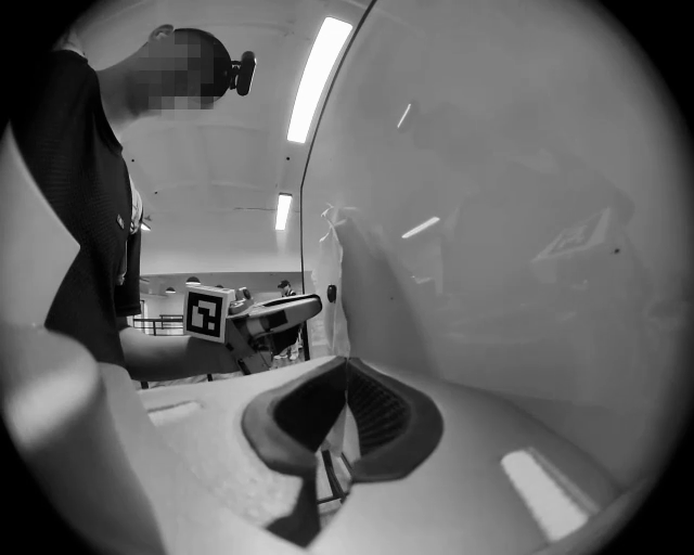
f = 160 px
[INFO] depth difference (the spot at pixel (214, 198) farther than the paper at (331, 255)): 2710 mm.
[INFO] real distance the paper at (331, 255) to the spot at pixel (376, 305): 132 mm.
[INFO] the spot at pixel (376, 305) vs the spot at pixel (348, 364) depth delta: 47 mm.
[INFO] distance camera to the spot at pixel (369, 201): 152 mm.
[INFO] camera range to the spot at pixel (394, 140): 109 mm.
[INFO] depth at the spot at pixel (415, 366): 101 mm.
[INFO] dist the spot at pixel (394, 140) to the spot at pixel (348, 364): 174 mm.
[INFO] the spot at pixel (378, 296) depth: 143 mm.
